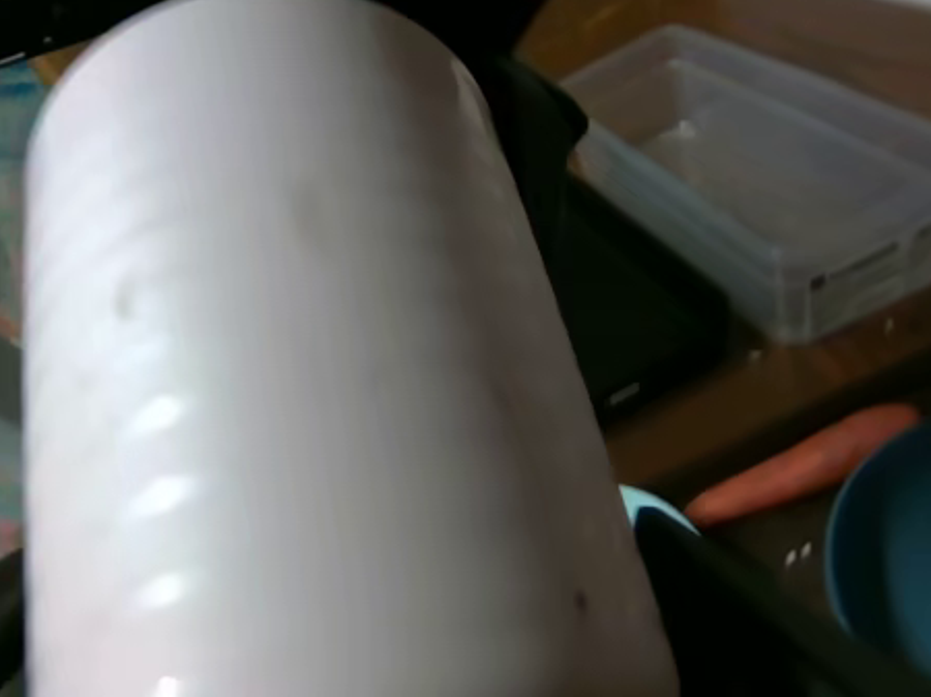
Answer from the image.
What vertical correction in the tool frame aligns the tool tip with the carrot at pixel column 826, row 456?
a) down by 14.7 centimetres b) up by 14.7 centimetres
a
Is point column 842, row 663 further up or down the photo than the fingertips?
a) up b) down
b
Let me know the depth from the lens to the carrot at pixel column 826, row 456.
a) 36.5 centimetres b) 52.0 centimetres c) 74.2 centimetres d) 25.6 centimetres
a
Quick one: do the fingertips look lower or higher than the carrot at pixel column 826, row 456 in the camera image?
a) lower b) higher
a
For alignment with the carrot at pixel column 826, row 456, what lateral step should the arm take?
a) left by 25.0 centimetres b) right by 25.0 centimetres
b
